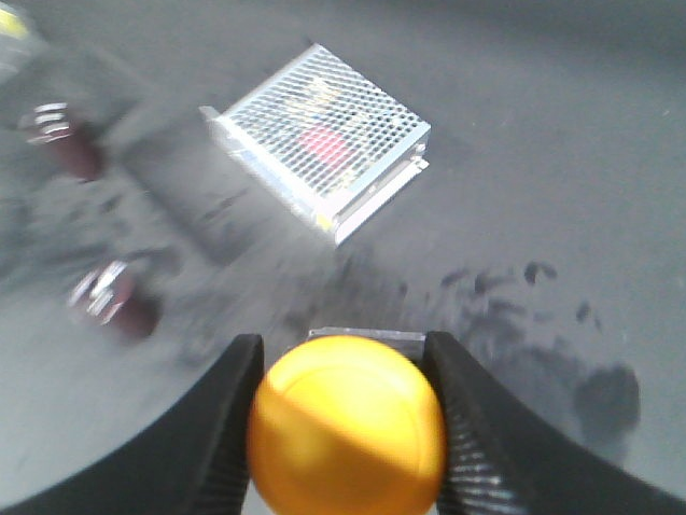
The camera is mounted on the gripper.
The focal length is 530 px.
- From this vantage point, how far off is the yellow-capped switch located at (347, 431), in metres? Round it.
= 0.10
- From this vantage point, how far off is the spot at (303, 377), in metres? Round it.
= 0.10
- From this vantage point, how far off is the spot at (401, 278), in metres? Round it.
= 0.36
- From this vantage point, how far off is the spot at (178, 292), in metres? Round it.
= 0.35
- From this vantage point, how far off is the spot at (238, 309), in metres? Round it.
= 0.34
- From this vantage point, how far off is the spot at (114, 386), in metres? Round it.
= 0.32
